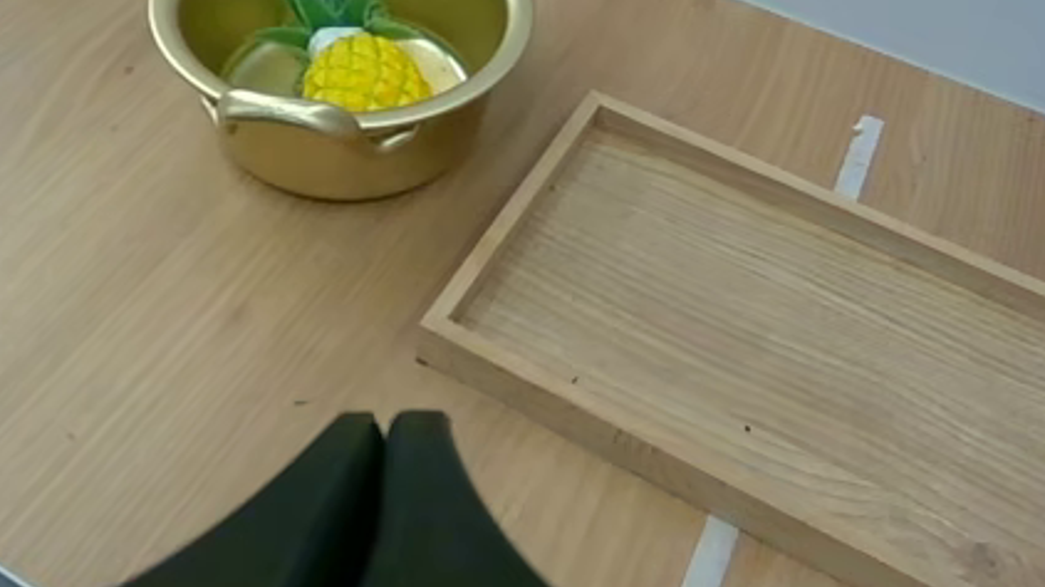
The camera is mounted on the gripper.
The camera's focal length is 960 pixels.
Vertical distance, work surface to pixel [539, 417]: 0 cm
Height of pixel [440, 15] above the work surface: 2 cm
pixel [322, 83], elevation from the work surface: 5 cm
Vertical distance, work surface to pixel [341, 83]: 5 cm
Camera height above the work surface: 33 cm
